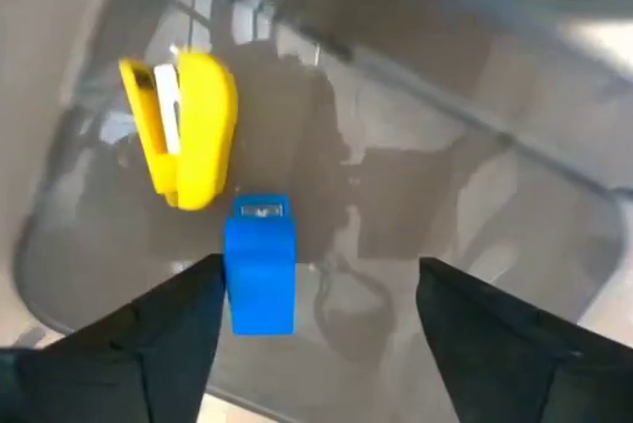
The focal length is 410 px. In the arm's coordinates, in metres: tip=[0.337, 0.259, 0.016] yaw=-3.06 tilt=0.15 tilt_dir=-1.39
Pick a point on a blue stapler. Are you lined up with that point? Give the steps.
Blue stapler: at (258, 273)
Going straight down, the gripper lands at: (315, 252)
Error right in the picture ≈ -0.016 m
Error up in the picture ≈ 0.004 m
Picture right, in the arm's axes = (cos(yaw), sin(yaw)) = (cos(-3.06), sin(-3.06)) = (-0.997, -0.082)
Picture up, in the arm's axes = (-sin(yaw), cos(yaw)) = (0.082, -0.997)
Move = error right * picture right + error up * picture up = -0.016 * (-0.997, -0.082) + 0.004 * (0.082, -0.997) = (0.016, -0.003) m
New position = tip + move = (0.337, 0.259) + (0.016, -0.003) = (0.353, 0.256) m
Length of the move = sqrt(0.016^2 + (-0.003)^2) = 0.016 m
Lined up (within 0.02 m)? 0.016 < 0.02, so yes
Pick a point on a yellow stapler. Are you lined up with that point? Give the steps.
Yellow stapler: at (185, 131)
Going straight down, the gripper lands at: (315, 252)
Error right in the picture ≈ -0.034 m
Error up in the picture ≈ 0.039 m
Picture right, in the arm's axes = (cos(yaw), sin(yaw)) = (cos(-3.06), sin(-3.06)) = (-0.997, -0.082)
Picture up, in the arm's axes = (-sin(yaw), cos(yaw)) = (0.082, -0.997)
Move = error right * picture right + error up * picture up = -0.034 * (-0.997, -0.082) + 0.039 * (0.082, -0.997) = (0.037, -0.036) m
New position = tip + move = (0.337, 0.259) + (0.037, -0.036) = (0.374, 0.223) m
Length of the move = sqrt(0.037^2 + (-0.036)^2) = 0.052 m
Lined up (within 0.02 m)? 0.052 >= 0.02, so no
